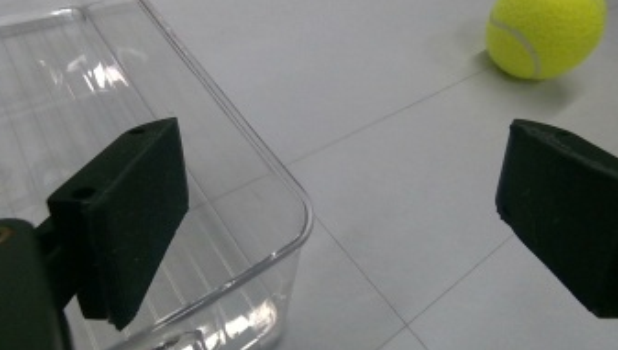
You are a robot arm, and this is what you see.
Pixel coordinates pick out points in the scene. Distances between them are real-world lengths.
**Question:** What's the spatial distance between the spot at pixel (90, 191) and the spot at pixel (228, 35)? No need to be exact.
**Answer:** 0.21 meters

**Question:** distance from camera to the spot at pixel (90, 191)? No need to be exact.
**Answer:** 0.07 meters

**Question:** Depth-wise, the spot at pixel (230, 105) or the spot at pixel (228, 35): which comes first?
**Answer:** The spot at pixel (230, 105)

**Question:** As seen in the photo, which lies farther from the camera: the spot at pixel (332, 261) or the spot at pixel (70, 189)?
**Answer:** The spot at pixel (332, 261)

